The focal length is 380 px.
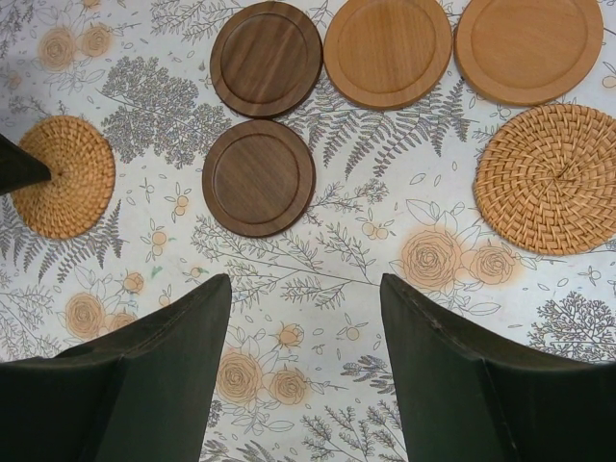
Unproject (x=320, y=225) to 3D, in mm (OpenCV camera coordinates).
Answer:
(9, -7, 282)

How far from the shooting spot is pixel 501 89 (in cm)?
25.1

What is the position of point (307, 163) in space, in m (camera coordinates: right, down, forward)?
(-0.001, -0.053, 0.278)

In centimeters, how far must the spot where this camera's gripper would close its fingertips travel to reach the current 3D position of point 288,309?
14.2

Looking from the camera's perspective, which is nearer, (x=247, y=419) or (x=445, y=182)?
(x=445, y=182)

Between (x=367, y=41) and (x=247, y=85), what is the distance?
0.094 metres

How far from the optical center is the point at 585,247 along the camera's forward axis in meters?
0.240

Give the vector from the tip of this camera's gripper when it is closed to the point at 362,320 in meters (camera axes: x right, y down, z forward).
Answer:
(0.041, 0.043, 0.125)

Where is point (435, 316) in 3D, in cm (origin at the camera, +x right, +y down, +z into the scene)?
(3.4, 2.1, 10.0)

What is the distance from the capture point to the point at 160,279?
309 mm

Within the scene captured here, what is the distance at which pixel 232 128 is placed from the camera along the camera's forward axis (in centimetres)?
29.1

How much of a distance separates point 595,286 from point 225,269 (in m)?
0.257

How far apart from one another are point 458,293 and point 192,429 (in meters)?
0.209

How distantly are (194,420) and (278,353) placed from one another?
0.611ft

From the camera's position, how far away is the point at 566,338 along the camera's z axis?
246 millimetres

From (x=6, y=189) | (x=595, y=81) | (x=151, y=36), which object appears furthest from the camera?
(x=151, y=36)

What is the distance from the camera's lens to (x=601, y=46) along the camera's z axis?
0.786 feet

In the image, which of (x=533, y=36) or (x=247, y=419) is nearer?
(x=533, y=36)

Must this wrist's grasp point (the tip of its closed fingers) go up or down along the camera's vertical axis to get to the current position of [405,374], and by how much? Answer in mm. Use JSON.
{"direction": "down", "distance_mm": 23}

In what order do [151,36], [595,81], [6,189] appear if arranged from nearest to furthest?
[595,81] < [6,189] < [151,36]

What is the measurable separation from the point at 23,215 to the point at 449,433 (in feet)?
1.270

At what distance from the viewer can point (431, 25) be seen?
0.860ft

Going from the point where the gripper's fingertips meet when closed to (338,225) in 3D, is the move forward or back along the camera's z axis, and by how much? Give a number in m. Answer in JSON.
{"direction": "forward", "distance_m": 0.130}

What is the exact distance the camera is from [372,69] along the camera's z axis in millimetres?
270

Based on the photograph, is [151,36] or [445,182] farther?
[151,36]

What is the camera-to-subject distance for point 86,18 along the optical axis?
1.078 ft

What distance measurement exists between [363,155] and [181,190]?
5.82 inches
